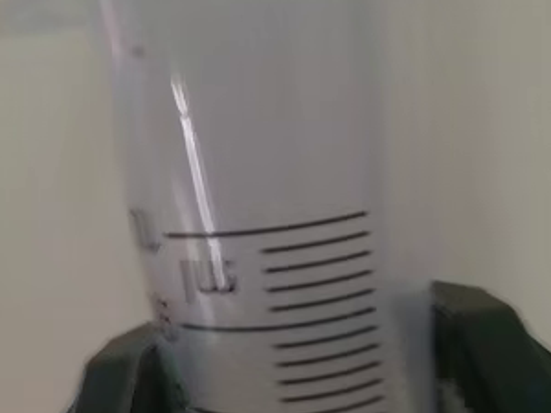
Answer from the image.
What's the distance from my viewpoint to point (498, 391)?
2.7 in
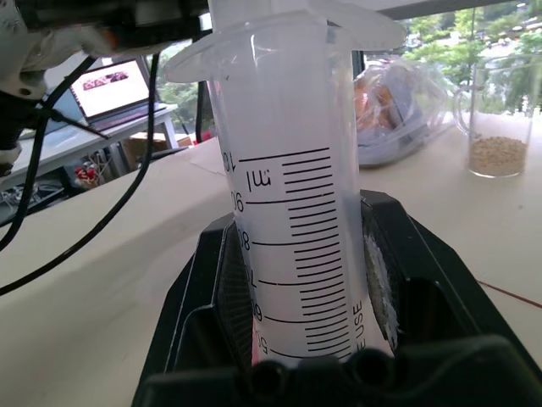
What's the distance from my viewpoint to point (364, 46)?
3.1 in
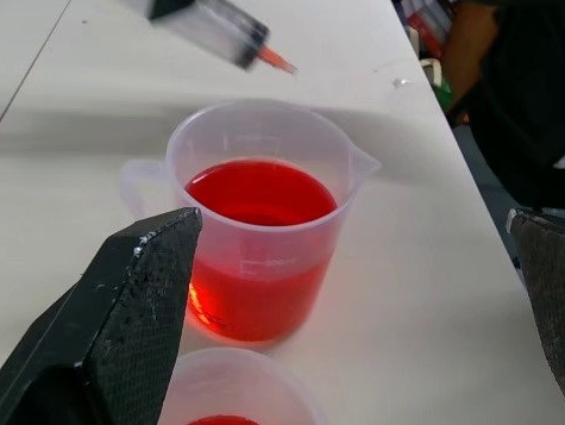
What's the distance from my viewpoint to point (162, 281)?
3.1 in
